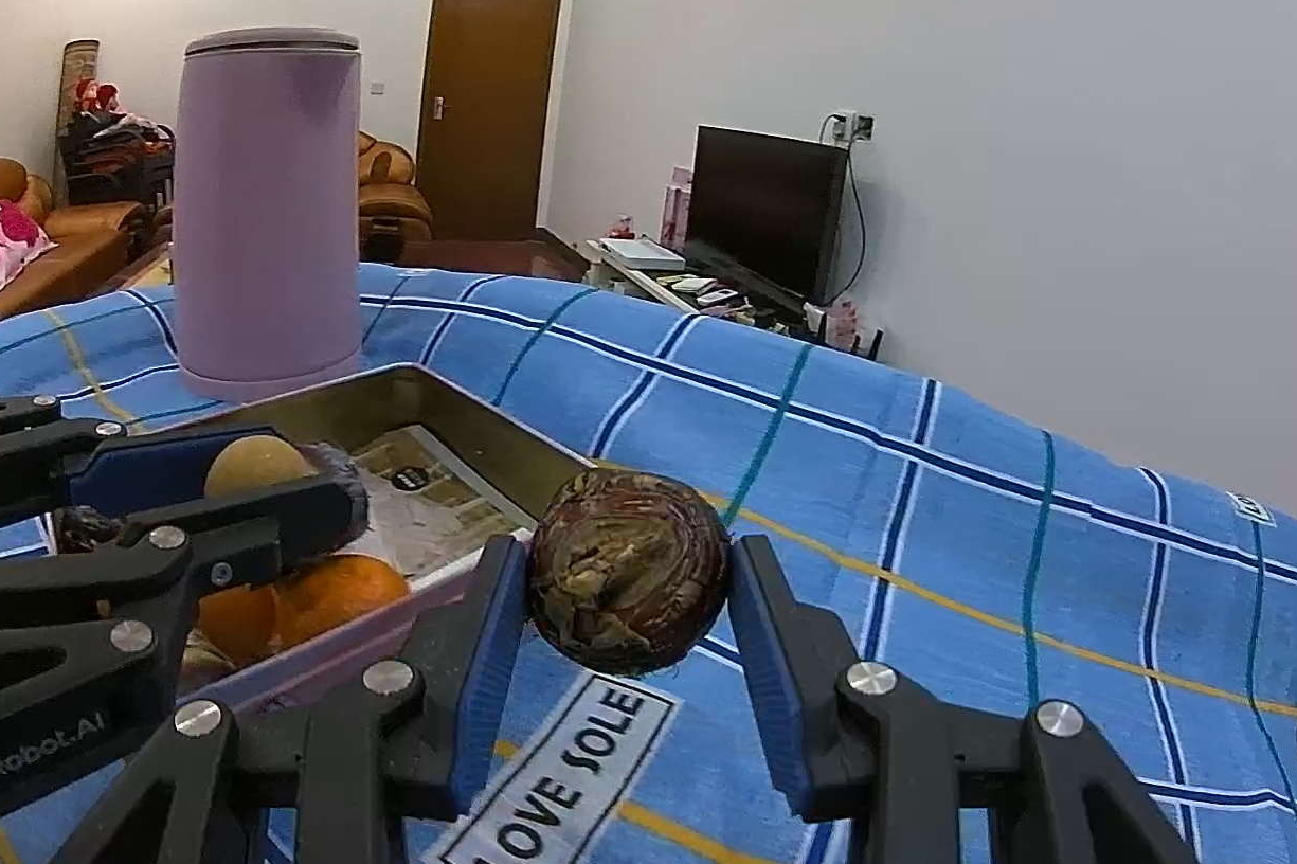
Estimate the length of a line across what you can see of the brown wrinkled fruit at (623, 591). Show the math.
Real span ≈ 3.8 cm
Edges: (603, 672), (653, 473)
Span in the image = √((653 - 603)² + (672 - 473)²) = 205 px
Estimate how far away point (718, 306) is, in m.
1.890
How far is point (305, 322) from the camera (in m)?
0.371
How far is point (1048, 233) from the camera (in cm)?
115.4
